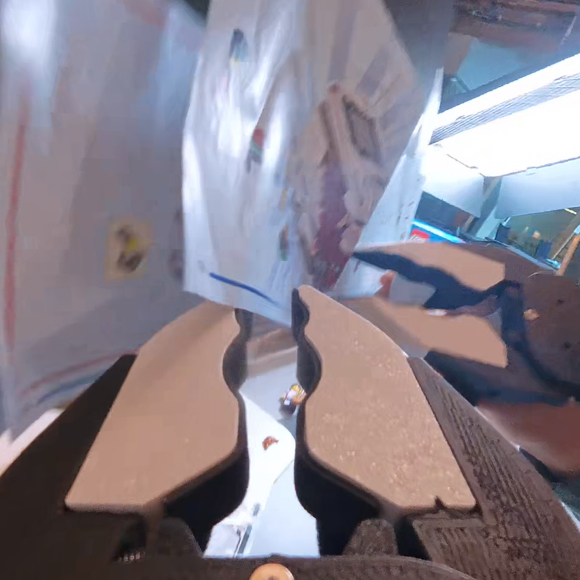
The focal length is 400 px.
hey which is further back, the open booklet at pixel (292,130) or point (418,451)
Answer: the open booklet at pixel (292,130)
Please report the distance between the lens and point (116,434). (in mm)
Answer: around 71 millimeters
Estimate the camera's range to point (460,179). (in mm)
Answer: around 703 millimeters
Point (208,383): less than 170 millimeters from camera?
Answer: yes
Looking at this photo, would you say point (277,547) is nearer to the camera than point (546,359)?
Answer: no
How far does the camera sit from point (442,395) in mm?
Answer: around 85 millimeters
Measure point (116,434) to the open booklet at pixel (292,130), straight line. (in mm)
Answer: around 143 millimeters
